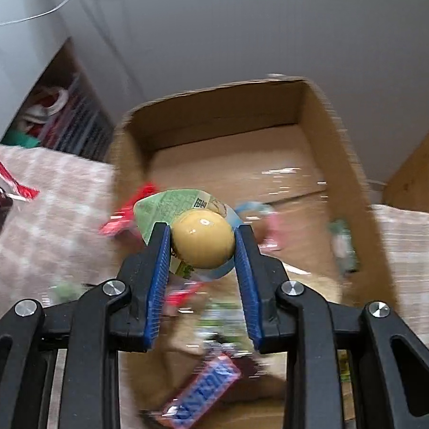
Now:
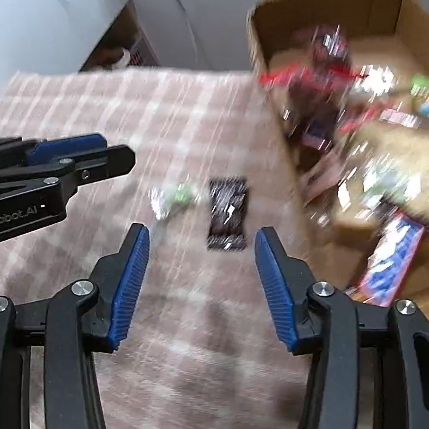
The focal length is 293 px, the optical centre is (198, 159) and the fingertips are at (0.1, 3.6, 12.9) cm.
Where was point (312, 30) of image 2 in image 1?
[200, 127]
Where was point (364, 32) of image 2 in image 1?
[262, 125]
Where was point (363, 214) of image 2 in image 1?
[195, 345]
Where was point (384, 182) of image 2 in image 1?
[224, 319]
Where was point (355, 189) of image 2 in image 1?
[192, 323]
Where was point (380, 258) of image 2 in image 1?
[189, 392]
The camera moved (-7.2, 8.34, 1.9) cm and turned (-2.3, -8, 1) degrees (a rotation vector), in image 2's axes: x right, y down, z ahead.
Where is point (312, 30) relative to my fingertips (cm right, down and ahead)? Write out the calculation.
Same point in image 1: (200, 127)
Lens distortion: too large to triangulate
Estimated depth ~ 24.6 cm
Right of the camera ~ 10.9 cm
Down from the camera ~ -12.3 cm
Offset = (right, down, depth) - fingertips = (10.9, -12.3, 24.6) - (0.1, 3.6, 12.9) = (10.8, -15.9, 11.7) cm
If I closed now, would that point be between the fingertips? no
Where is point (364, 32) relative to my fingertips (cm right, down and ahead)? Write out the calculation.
Same point in image 1: (262, 125)
Lens distortion: too large to triangulate
Estimated depth ~ 24.3 cm
Right of the camera ~ 16.9 cm
Down from the camera ~ -12.9 cm
Offset = (right, down, depth) - fingertips = (16.9, -12.9, 24.3) - (0.1, 3.6, 12.9) = (16.8, -16.5, 11.4) cm
If I closed now, would that point be between the fingertips? no
